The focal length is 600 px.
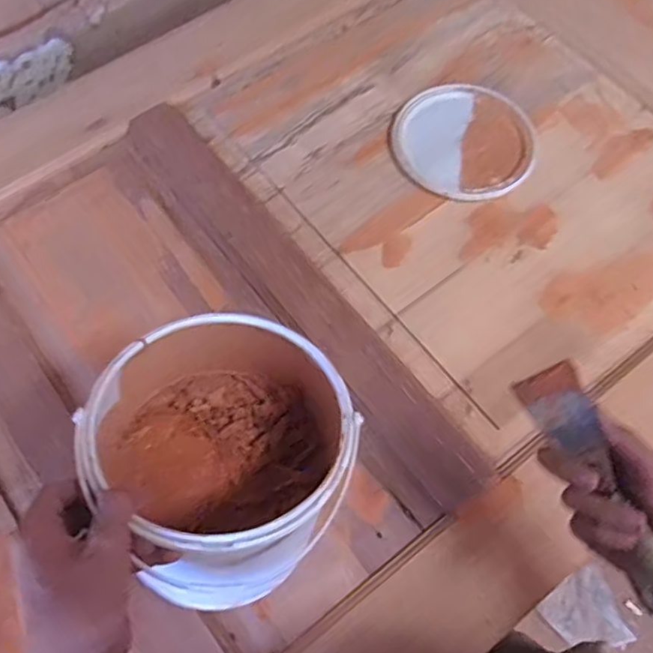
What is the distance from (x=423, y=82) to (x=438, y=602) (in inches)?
25.06

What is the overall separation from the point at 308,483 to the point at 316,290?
0.857 feet

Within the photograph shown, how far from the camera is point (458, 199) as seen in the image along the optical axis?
0.739 meters

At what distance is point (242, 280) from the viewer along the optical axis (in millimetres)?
685

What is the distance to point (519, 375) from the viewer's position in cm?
66.5

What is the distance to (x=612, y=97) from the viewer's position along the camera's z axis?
0.834m

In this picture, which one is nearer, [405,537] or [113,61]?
[405,537]

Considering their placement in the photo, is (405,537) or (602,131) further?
(602,131)

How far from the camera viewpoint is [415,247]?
71.0cm

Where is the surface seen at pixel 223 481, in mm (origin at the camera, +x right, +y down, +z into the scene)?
(-83, 125, 473)

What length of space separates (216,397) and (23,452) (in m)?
0.237

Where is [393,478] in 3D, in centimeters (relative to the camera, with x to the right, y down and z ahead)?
(6.7, 15.4, 59.9)

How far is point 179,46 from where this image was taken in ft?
3.242

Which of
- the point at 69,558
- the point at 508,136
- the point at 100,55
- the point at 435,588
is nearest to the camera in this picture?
the point at 69,558

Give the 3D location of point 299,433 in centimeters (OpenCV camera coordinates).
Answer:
(-2.3, 9.0, 49.6)

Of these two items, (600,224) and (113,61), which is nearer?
(600,224)

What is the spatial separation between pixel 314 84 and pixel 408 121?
14.3cm

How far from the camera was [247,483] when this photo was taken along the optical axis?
0.474m

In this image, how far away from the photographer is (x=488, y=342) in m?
0.677

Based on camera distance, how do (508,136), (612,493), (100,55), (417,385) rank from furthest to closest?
1. (100,55)
2. (508,136)
3. (417,385)
4. (612,493)

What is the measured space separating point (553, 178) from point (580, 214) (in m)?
0.055

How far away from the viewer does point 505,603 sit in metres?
0.552

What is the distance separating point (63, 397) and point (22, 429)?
0.050 meters
